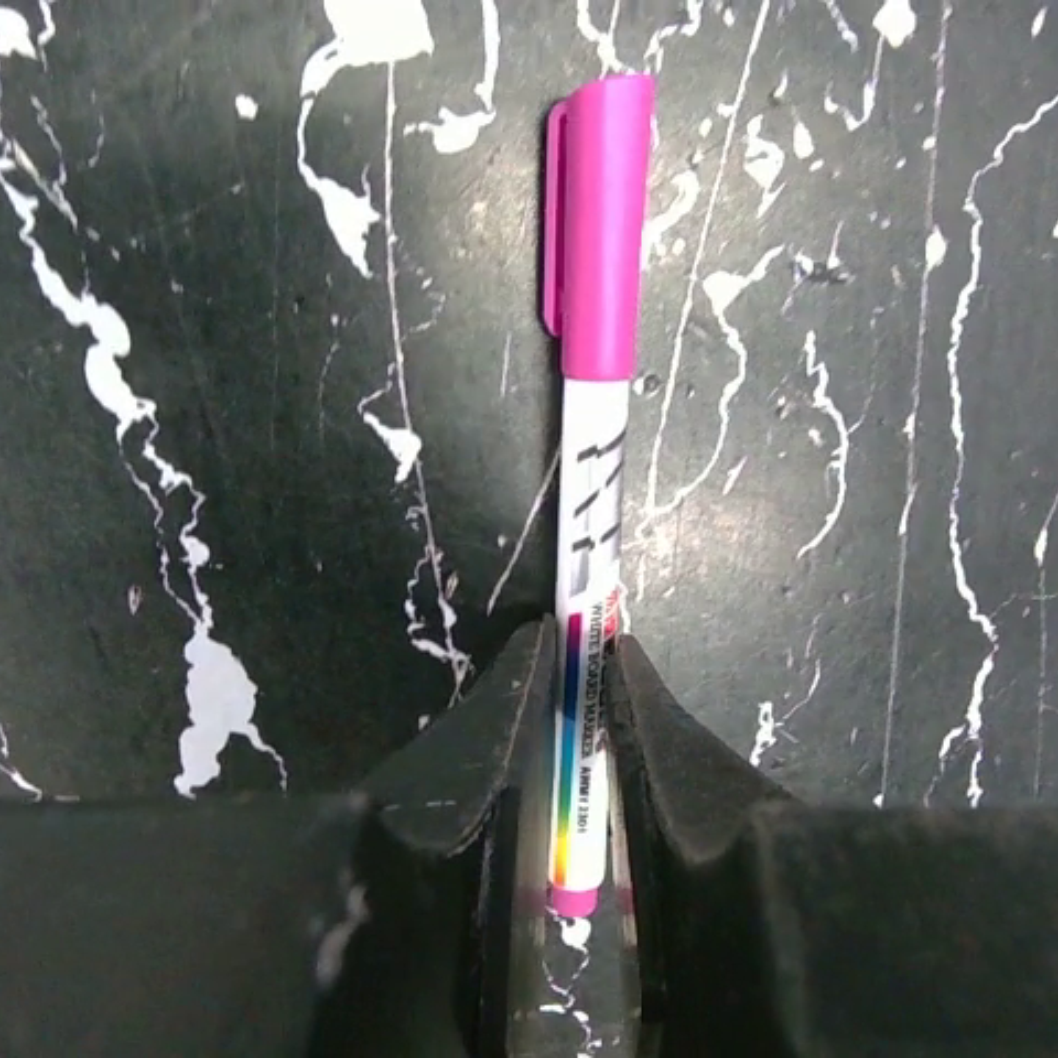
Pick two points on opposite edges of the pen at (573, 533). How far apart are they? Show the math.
Physical size ≈ 13.7 cm
Edge pixels: (551, 908), (602, 78)
Size in the image = √((602 − 551)² + (908 − 78)²) = 832 px
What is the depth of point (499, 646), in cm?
15.0
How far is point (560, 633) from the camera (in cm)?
14.1
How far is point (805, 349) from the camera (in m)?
0.148
